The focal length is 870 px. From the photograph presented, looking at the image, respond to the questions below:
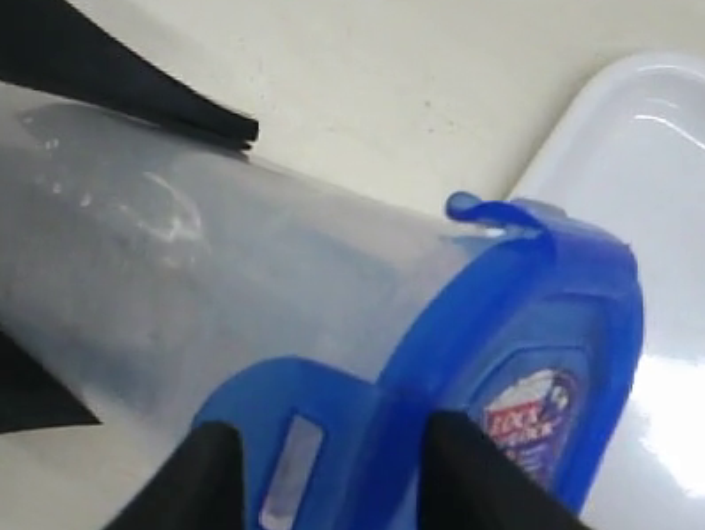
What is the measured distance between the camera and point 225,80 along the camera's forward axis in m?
0.279

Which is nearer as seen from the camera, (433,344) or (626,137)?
(433,344)

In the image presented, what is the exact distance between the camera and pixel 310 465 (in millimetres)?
122

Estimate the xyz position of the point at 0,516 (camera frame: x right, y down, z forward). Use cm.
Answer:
(-11.2, 8.0, 27.1)

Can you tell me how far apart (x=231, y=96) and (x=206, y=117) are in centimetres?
8.5

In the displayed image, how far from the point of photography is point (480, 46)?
28.7 cm

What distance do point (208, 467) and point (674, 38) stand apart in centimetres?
24.8

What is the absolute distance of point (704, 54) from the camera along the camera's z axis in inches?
11.55

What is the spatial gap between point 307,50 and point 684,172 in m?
0.128

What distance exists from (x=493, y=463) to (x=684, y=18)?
0.237m

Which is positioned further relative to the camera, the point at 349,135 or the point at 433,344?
the point at 349,135

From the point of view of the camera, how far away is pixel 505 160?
0.942 feet

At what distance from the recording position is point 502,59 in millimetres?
287

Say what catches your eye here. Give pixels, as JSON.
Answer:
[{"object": "lid", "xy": [493, 438]}]

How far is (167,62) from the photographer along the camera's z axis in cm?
27.7

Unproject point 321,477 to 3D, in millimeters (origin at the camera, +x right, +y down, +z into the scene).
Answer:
(-4, 30, 121)

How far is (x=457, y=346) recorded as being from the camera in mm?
122

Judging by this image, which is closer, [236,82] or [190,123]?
[190,123]
